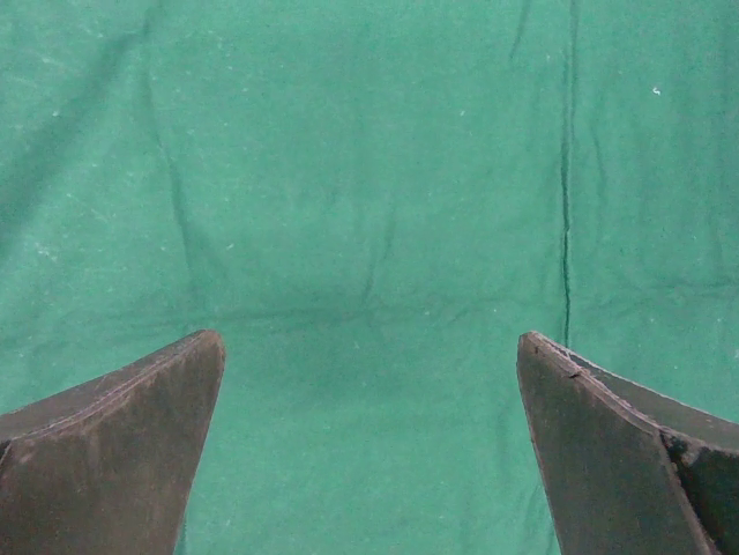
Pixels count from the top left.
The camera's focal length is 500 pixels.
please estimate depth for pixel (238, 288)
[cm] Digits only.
36.1

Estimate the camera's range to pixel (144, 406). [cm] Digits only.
10.3

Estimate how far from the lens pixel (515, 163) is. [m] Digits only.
0.395

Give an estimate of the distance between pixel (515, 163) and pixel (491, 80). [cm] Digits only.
6.7

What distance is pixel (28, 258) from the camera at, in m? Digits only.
0.332

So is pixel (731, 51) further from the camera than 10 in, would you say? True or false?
True.

